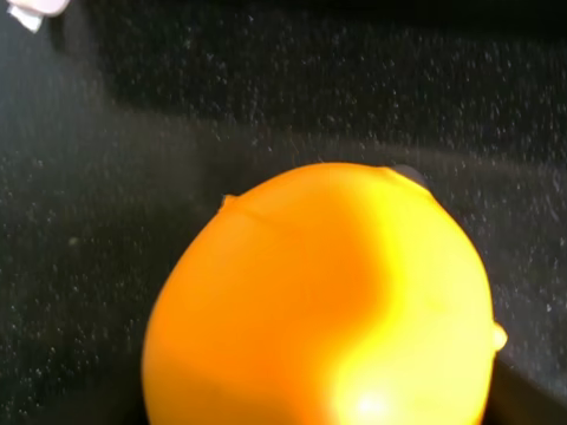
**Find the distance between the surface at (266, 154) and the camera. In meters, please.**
~0.216 m.

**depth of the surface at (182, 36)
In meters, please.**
~0.250 m.

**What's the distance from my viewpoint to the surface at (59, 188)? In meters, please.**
~0.221 m.

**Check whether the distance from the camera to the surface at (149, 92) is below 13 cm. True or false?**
False.

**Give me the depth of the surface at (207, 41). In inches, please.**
~9.7 in.

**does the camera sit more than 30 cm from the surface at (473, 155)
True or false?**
False.

